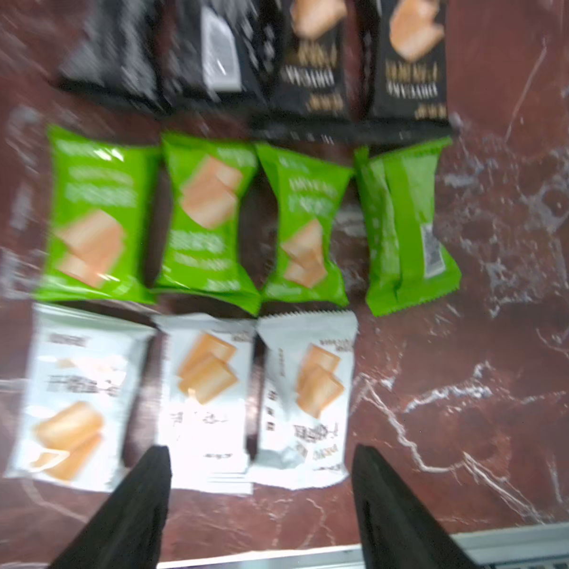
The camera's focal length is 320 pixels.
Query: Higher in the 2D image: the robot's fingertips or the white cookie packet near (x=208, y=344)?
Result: the white cookie packet near (x=208, y=344)
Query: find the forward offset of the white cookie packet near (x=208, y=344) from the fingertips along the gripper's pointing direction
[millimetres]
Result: 64 millimetres
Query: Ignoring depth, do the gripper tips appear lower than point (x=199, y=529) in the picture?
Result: no
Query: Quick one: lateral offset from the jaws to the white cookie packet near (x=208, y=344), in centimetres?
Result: left: 2.6 centimetres
